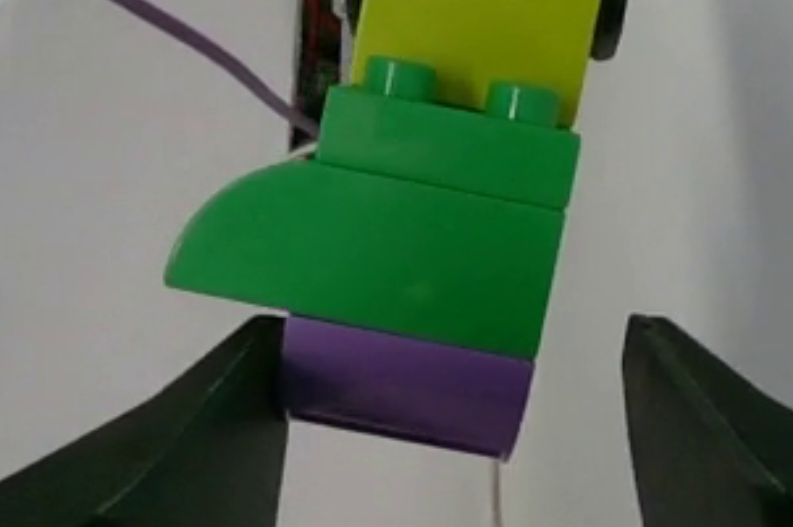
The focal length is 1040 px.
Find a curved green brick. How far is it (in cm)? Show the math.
Location: (313, 239)
Edge pixels: (196, 215), (551, 287)
Size in pixels = √((551 − 196)² + (287 − 215)²) = 362 px
Physical size ≈ 4.4 cm
Distance from the camera = focal length × physical size / size in pixels = 1040 × 4.4 / 362 = 12.6 cm
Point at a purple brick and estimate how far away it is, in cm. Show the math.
Location: (355, 378)
Edge pixels: (281, 364), (523, 411)
Size in pixels = √((523 − 281)² + (411 − 364)²) = 247 px
Physical size ≈ 3.1 cm
Distance from the camera = focal length × physical size / size in pixels = 1040 × 3.1 / 247 = 13.1 cm
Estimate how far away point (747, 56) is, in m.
0.426
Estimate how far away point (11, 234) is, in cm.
73.9
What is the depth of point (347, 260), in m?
0.127
